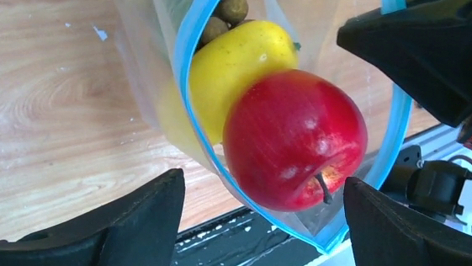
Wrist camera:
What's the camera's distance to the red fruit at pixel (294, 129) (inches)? The depth is 6.1 in.
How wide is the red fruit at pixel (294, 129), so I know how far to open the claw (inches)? 2.9 in wide.
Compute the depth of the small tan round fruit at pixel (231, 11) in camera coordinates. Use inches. Roughly 8.6 in.
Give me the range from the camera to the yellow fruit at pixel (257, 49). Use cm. 19.5 cm or so.
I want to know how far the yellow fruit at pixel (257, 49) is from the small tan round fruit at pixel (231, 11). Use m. roughly 0.044 m
